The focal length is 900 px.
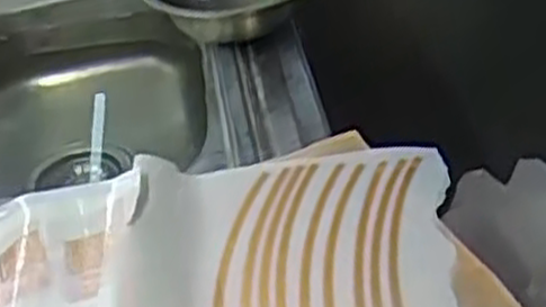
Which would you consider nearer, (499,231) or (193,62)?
(193,62)

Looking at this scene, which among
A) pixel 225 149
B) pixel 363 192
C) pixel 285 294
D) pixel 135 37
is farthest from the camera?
pixel 135 37

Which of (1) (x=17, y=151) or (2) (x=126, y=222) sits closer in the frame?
(2) (x=126, y=222)

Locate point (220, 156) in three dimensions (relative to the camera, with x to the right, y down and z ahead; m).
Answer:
(-0.039, 0.002, 0.669)

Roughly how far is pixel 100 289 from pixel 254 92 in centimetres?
24.8

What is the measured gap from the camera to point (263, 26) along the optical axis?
2.609 feet

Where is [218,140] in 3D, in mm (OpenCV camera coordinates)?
(-41, -10, 685)

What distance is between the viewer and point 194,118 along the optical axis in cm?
88.9

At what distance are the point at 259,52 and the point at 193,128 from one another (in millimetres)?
153

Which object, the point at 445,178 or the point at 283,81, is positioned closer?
the point at 445,178

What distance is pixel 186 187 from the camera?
1.994 ft

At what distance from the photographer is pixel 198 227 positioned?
0.576m

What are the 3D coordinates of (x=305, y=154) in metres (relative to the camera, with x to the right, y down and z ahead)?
(0.023, 0.001, 0.631)

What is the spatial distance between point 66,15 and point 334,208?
1.799 ft

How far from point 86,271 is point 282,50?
29.8 centimetres

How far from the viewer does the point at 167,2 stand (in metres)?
0.810

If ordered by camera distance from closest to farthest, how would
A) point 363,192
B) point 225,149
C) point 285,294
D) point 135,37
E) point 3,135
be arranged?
point 285,294 < point 363,192 < point 225,149 < point 3,135 < point 135,37

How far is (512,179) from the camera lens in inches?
45.08

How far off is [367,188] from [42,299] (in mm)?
213

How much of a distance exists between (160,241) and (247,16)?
0.915 ft

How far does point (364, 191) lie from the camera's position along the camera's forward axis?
579 mm

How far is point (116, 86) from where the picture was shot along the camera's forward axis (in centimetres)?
94.6

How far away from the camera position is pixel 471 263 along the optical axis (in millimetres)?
518
